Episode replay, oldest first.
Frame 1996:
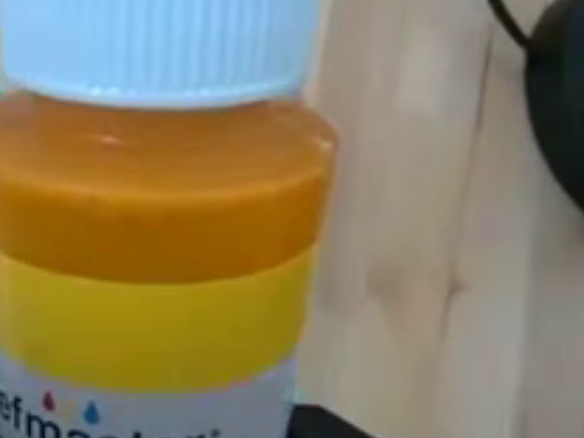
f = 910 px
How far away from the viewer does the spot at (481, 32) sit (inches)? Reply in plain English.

Maybe 20.5 inches.

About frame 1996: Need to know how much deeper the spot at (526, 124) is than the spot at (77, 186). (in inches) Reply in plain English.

Approximately 17.8 inches.

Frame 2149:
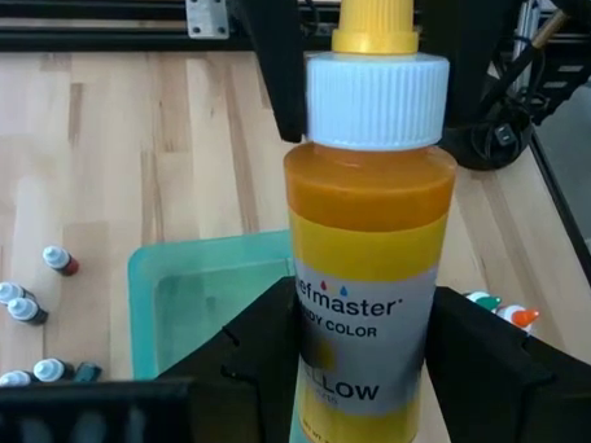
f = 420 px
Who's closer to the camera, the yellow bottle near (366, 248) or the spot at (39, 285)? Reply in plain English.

Pretty sure it's the yellow bottle near (366, 248).

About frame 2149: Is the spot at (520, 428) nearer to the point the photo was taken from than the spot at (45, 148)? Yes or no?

yes

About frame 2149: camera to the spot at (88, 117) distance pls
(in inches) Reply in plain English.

Around 19.5 inches.

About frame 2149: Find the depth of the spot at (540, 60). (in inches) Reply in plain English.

About 20.9 inches from the camera.

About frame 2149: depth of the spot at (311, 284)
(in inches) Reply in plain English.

I'd say 3.3 inches.

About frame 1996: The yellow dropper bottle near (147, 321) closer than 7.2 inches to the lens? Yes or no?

yes

